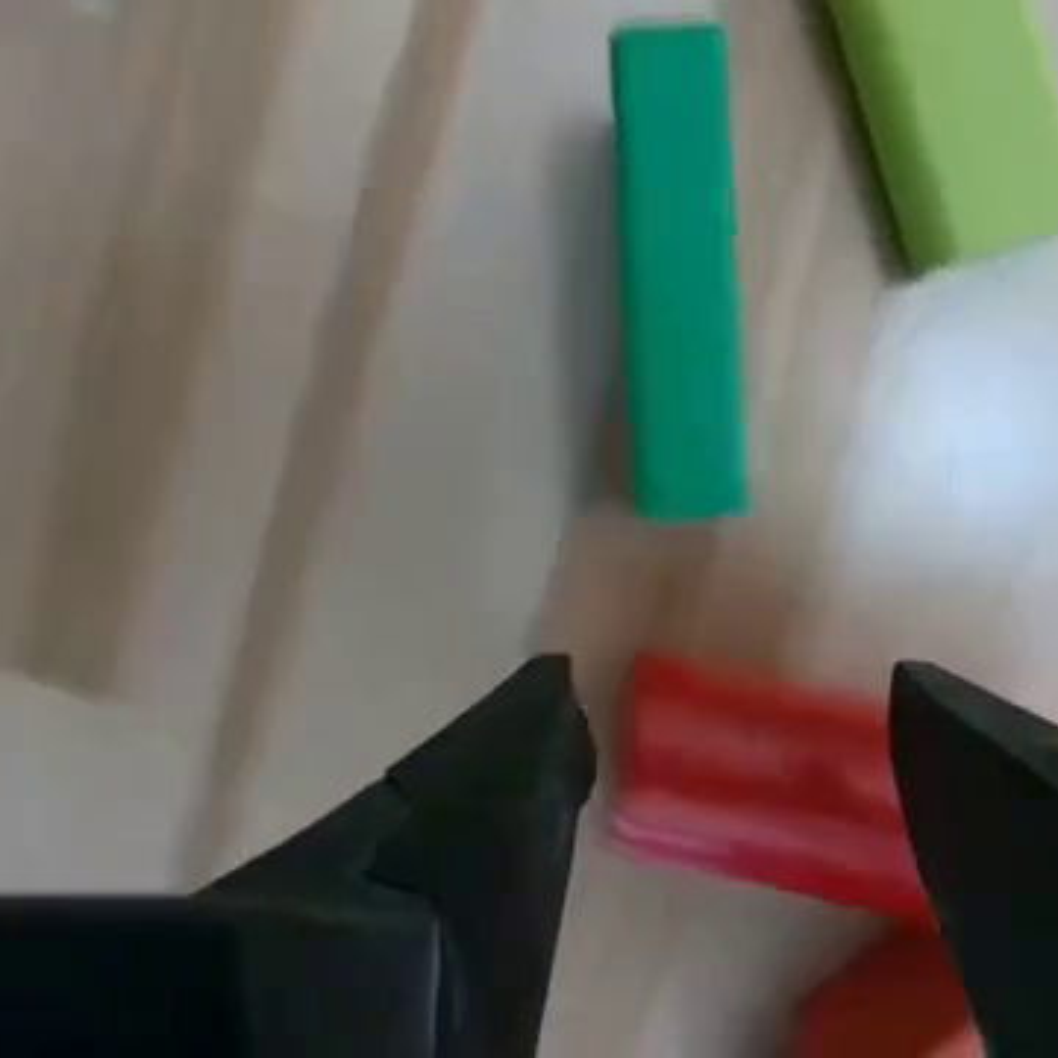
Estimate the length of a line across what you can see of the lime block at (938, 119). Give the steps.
Physical size ≈ 2.6 cm
Opposite edges: (867, 140), (1056, 86)
Size in the image = sqrt((1056 - 867)^2 + (140 - 86)^2) = 197 px
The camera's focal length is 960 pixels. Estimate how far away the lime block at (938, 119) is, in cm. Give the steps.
Distance = focal length * physical size / size in the image = 960 * 2.6 / 197 = 12.7 cm
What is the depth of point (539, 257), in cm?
14.5
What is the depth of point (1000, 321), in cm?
14.7
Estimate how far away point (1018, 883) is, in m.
0.075
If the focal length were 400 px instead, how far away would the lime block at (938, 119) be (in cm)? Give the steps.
Distance = focal length * physical size / size in the image = 400 * 2.6 / 197 = 5.3 cm
